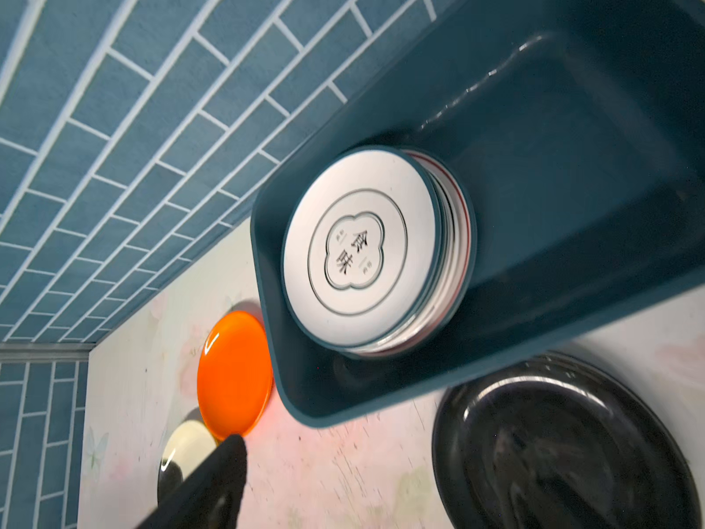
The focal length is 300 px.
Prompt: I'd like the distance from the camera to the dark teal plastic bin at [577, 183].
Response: I'd estimate 22.8 centimeters.

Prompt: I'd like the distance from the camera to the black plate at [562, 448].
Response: I'd estimate 19.6 centimeters.

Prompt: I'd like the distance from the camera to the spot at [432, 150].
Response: I'd estimate 30.8 centimeters.

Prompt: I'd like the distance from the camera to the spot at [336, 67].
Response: I'd estimate 34.9 centimeters.

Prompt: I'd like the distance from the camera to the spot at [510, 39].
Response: I'd estimate 26.3 centimeters.

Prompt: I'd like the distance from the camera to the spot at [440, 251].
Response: I'd estimate 23.2 centimeters.

